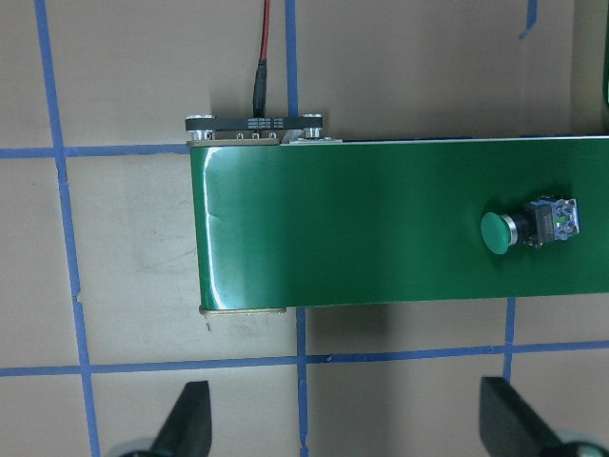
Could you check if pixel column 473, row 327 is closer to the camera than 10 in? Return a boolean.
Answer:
false
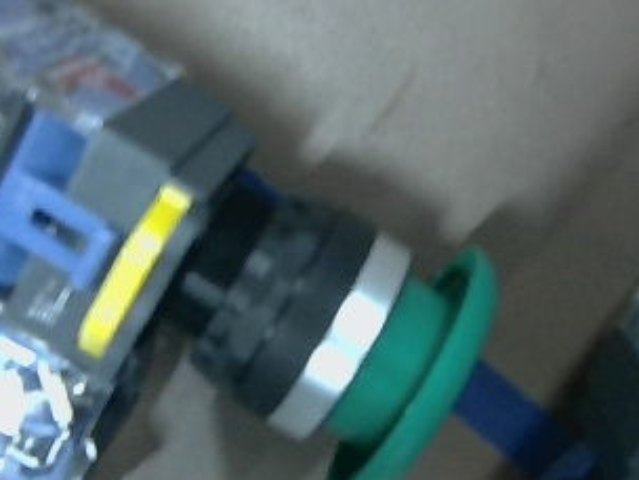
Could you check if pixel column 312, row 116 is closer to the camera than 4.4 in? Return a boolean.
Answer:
false
